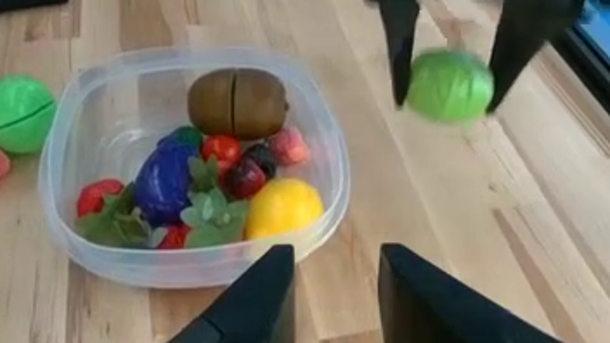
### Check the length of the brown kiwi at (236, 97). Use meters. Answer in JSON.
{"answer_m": 0.062}

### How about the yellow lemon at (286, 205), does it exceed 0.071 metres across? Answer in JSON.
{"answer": false}

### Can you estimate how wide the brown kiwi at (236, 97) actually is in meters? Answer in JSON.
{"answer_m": 0.045}

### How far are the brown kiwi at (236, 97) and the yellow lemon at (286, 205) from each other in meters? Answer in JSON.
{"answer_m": 0.091}

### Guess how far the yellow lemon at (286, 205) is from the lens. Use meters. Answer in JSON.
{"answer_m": 0.304}

